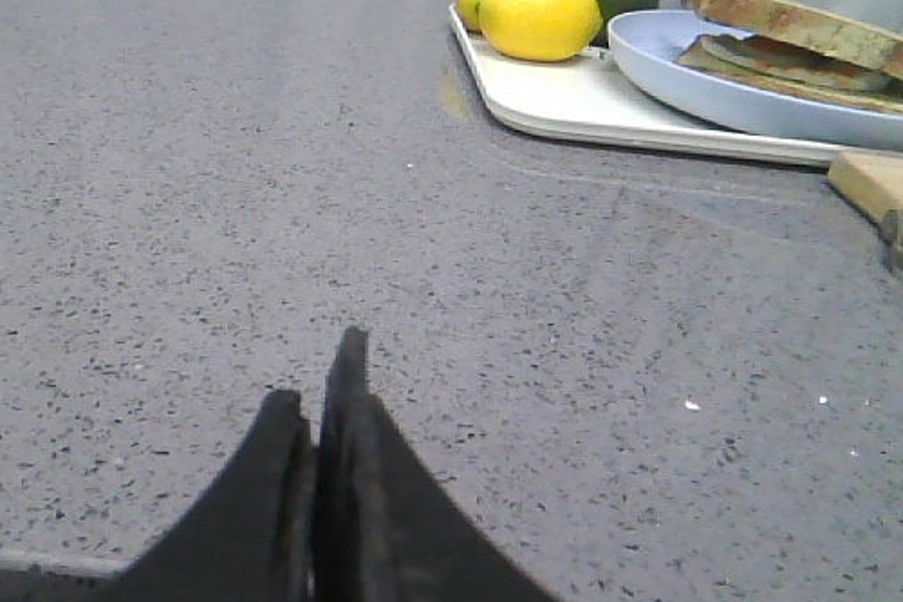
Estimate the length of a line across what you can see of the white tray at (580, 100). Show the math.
Real span ≈ 19.5 cm
Edge pixels: (468, 64), (829, 163)
Span in the image = sqrt((829 - 468)^2 + (163 - 64)^2) = 374 px
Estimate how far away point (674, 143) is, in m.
0.457
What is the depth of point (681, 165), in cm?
44.9
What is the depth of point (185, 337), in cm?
26.2
